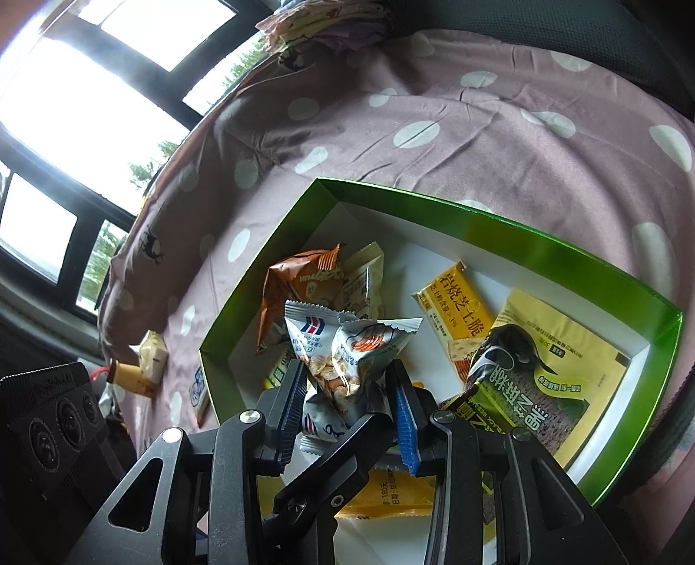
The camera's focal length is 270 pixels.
How far is it from point (x=187, y=273) over to point (x=263, y=445), in cm? Round it. Answer in JSON.
=> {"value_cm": 68}
what depth is point (x=366, y=518) at
Answer in cm. Round it. Answer in JSON.
=> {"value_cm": 13}
Tell me the distance from the viewpoint to point (x=266, y=425). Answer in cm. Round it. Answer in JSON.
=> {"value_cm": 8}
Point (x=420, y=237) — depth, in cm? Round it. Answer in JSON.
=> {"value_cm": 20}
Distance of point (x=217, y=263) from the lens, in cm? Round it. Answer in JSON.
=> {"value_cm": 51}
